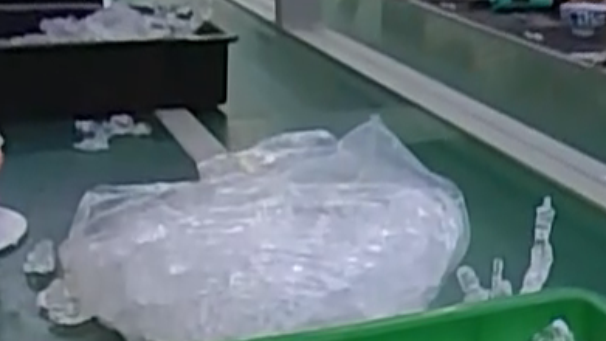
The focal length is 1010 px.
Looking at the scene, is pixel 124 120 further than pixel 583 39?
No

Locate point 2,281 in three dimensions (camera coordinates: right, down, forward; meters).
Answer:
(-0.241, 0.091, 0.842)

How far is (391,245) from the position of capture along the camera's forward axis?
651 mm

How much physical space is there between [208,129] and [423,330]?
31.34 inches

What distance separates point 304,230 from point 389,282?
0.211ft

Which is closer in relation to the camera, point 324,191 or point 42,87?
point 324,191

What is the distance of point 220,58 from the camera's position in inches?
49.55

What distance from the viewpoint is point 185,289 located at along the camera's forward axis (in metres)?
0.629

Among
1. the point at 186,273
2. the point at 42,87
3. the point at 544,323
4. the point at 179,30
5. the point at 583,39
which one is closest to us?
the point at 544,323

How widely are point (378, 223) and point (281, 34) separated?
109.9 centimetres

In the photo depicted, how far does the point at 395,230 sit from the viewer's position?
2.147 feet

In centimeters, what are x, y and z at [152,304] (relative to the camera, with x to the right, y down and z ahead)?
(-9.5, 8.5, 64.8)

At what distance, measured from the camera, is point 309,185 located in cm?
65.4

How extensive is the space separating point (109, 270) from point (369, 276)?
184mm

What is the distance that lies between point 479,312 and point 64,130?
85.2 centimetres

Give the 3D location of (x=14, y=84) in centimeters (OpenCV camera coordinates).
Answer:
(-33.8, -10.0, 125.0)

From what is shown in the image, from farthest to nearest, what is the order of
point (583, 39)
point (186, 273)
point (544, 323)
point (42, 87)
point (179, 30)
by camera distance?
1. point (583, 39)
2. point (179, 30)
3. point (42, 87)
4. point (186, 273)
5. point (544, 323)

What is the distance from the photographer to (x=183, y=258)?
0.643 metres

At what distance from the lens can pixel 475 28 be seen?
1850mm

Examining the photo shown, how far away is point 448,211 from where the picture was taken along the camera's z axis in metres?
0.665

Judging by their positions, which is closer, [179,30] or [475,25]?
[179,30]

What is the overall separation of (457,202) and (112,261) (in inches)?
9.38

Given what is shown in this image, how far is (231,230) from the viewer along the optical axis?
635 millimetres
